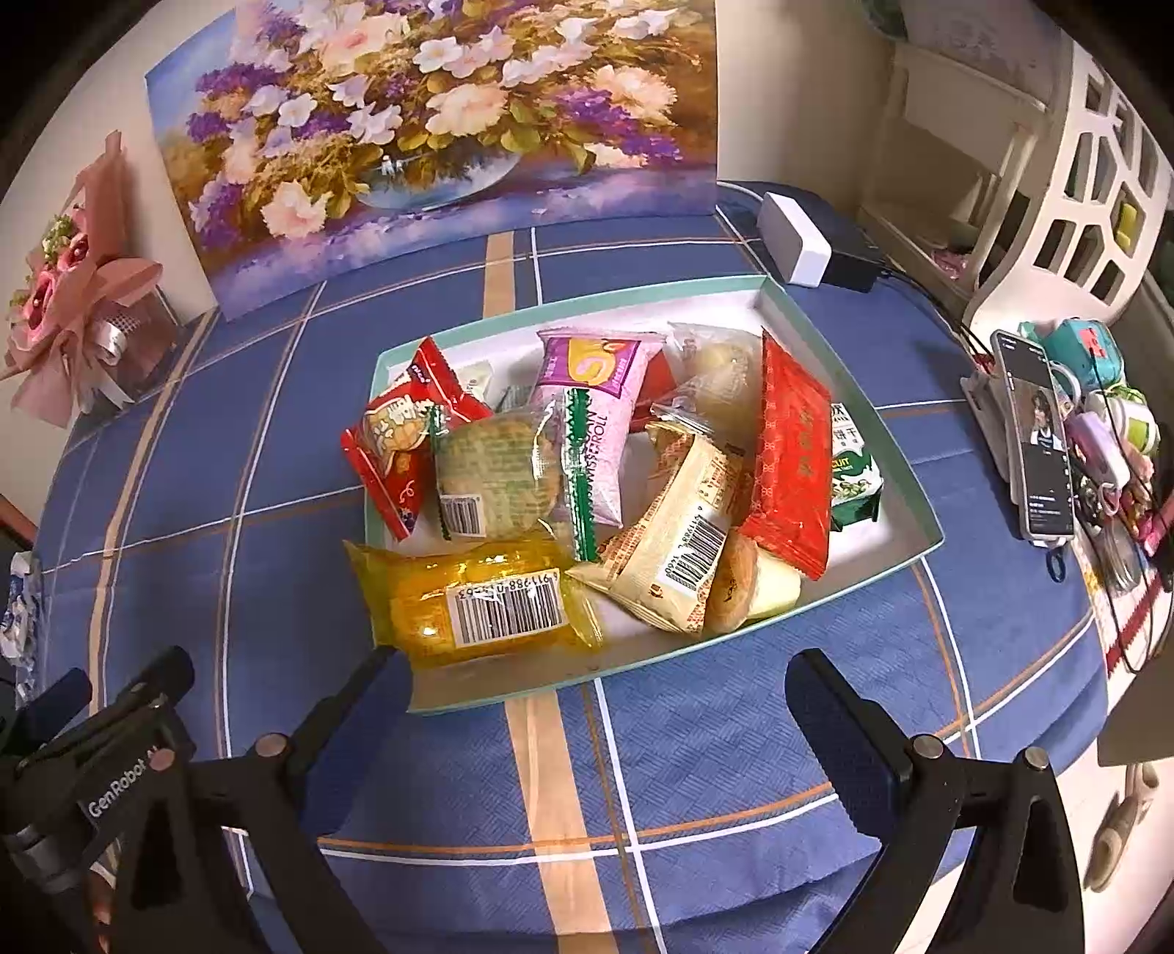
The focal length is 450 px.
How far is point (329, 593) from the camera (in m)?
0.229
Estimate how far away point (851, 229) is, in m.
0.403
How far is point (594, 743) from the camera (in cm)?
19.0
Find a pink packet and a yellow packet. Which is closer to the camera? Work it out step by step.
Pink packet: pixel (601, 362), depth ≈ 20.3 cm
Yellow packet: pixel (495, 597), depth ≈ 17.8 cm
Depths: 17.8 < 20.3
Closer: yellow packet
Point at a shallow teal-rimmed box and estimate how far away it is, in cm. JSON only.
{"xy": [870, 551], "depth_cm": 22.3}
